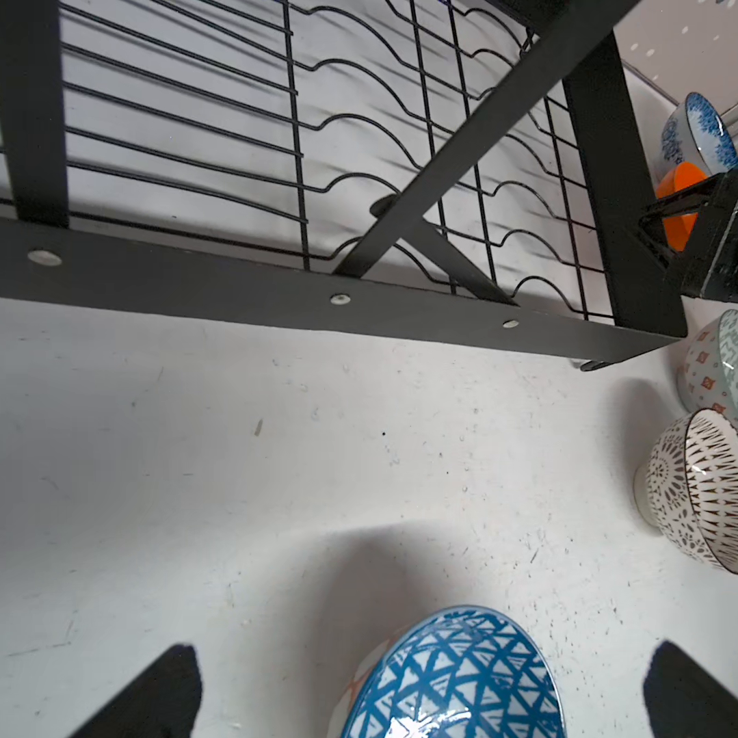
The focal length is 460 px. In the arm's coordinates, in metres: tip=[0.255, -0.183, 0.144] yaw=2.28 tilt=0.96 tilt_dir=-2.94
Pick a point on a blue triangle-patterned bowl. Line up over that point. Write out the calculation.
Blue triangle-patterned bowl: at (455, 736)
Where the gripper would land: (244, 613)
Gap right in the image ≈ 0.099 m
Gap up in the image ≈ -0.055 m
Image right, in the arm's axes = (cos(yaw), sin(yaw)) = (cos(2.28), sin(2.28)) = (-0.651, 0.759)
Image up, in the arm's axes = (-sin(yaw), cos(yaw)) = (-0.759, -0.651)
Move = gap right × image right + gap up × image up = 0.099 × (-0.651, 0.759) + (-0.055) × (-0.759, -0.651) = (-0.023, 0.111) m
Target = tip + move = (0.255, -0.183) + (-0.023, 0.111) = (0.232, -0.072) m
Distance to move = √((-0.023)² + 0.111²) = 0.113 m
Lined up before the move (within 0.02 m)? 0.113 ≥ 0.02, so no
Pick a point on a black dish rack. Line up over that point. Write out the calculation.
Black dish rack: at (123, 155)
Where the gripper would land: (244, 613)
Gap right in the image ≈ -0.076 m
Gap up in the image ≈ 0.181 m
Image right, in the arm's axes = (cos(yaw), sin(yaw)) = (cos(2.28), sin(2.28)) = (-0.651, 0.759)
Image up, in the arm's axes = (-sin(yaw), cos(yaw)) = (-0.759, -0.651)
Move = gap right × image right + gap up × image up = -0.076 × (-0.651, 0.759) + 0.181 × (-0.759, -0.651) = (-0.088, -0.176) m
Target = tip + move = (0.255, -0.183) + (-0.088, -0.176) = (0.167, -0.359) m
Distance to move = √((-0.088)² + (-0.176)²) = 0.197 m
Lined up before the move (within 0.02 m)? 0.197 ≥ 0.02, so no
